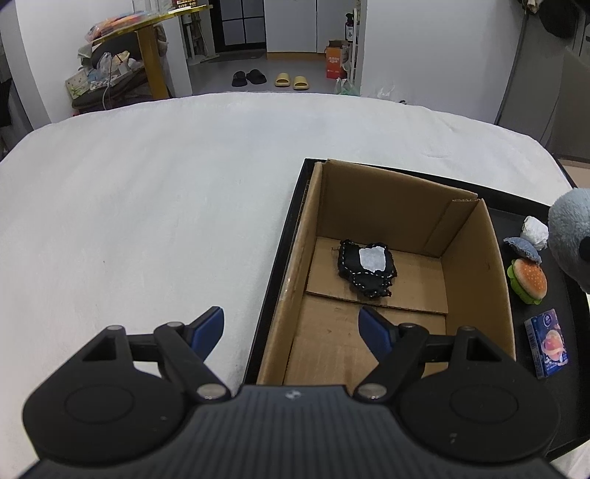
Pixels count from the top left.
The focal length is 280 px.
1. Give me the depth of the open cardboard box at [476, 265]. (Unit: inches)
7 in.
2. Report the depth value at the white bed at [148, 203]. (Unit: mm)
325 mm.
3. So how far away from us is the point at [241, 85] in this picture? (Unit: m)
1.61 m.
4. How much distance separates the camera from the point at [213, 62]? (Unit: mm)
2137 mm.
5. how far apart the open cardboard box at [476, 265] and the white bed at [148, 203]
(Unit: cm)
37 cm.
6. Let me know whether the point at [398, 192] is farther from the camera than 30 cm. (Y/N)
N.
